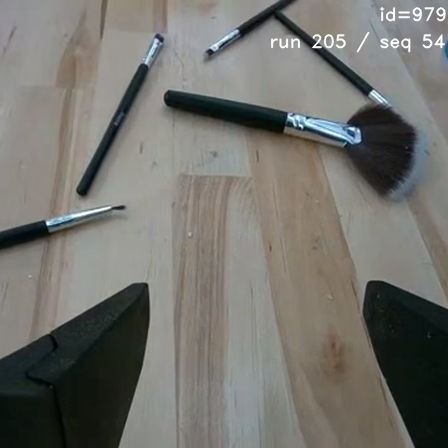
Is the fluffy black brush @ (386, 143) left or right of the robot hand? My answer: right.
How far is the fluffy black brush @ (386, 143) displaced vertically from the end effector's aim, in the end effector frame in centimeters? Around 2 centimeters up, I think.
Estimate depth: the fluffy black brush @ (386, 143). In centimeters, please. Approximately 22 centimeters.
